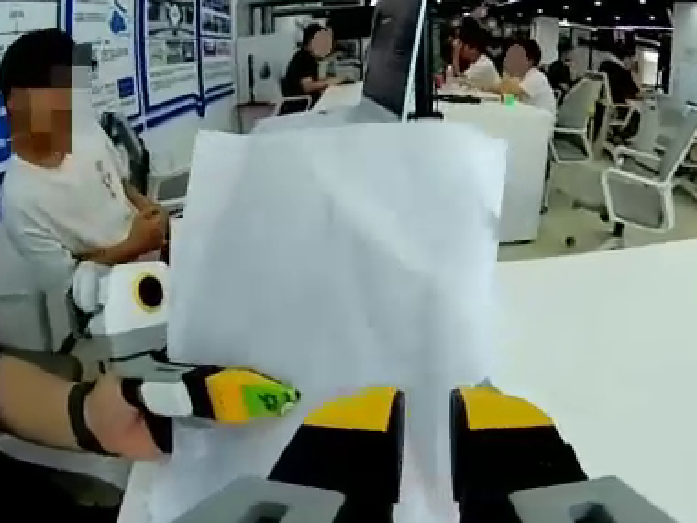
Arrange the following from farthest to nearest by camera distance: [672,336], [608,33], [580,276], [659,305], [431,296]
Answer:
[608,33] > [580,276] > [659,305] > [672,336] > [431,296]

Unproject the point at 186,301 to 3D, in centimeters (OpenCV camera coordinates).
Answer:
(-11.2, 2.9, 24.7)

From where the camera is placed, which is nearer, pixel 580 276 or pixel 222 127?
pixel 580 276

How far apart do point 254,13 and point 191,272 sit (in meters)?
5.202

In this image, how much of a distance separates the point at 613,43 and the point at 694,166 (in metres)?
2.327

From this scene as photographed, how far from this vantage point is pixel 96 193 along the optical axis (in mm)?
798

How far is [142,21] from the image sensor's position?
1840 millimetres

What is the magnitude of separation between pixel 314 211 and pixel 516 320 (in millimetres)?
267

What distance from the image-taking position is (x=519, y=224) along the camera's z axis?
2.009 metres

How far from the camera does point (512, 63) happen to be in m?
2.145

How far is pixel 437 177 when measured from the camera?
0.192 metres

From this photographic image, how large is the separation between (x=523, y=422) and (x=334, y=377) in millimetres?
115

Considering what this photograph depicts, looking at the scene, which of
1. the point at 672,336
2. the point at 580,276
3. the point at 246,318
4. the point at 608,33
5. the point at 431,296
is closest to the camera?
the point at 431,296

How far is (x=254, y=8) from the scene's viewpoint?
13.532 ft

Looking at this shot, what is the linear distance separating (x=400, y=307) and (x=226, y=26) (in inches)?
166.29

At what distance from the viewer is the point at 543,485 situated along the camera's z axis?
0.061 metres

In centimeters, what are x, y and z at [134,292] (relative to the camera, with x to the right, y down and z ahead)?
(-15.1, 2.5, 24.1)

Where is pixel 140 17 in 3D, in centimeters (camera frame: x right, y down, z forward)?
(-140.8, -142.4, 180.7)

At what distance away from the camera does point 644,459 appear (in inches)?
7.95

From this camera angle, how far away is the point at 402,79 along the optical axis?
51.6 cm

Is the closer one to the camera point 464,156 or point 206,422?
point 464,156

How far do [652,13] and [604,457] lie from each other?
237.06 inches

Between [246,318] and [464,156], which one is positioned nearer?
[464,156]
